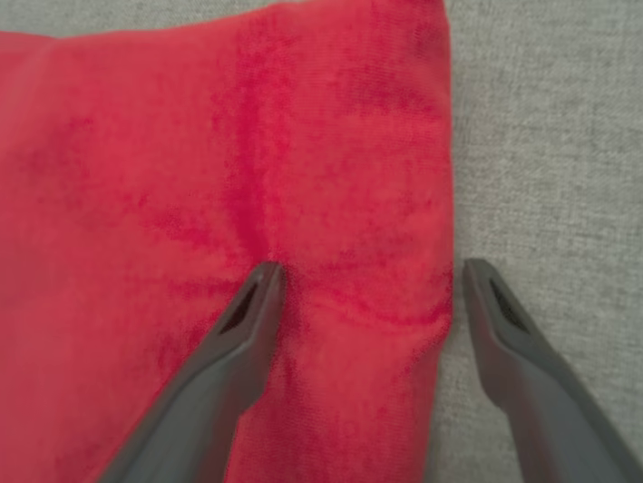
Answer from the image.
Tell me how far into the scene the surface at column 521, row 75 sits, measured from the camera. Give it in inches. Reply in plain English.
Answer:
The z-distance from the camera to the surface at column 521, row 75 is 4.3 in.
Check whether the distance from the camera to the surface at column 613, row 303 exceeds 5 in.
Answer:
no
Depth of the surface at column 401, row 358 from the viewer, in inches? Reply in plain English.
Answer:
Along the camera's viewing axis, the surface at column 401, row 358 is 3.7 in out.
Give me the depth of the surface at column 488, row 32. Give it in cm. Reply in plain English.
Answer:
The camera is separated from the surface at column 488, row 32 by 11.7 cm.
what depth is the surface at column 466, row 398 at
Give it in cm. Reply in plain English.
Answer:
The z-distance from the camera to the surface at column 466, row 398 is 9.4 cm.
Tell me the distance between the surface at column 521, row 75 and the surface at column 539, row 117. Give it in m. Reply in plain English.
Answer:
The direct distance between the surface at column 521, row 75 and the surface at column 539, row 117 works out to 0.013 m.
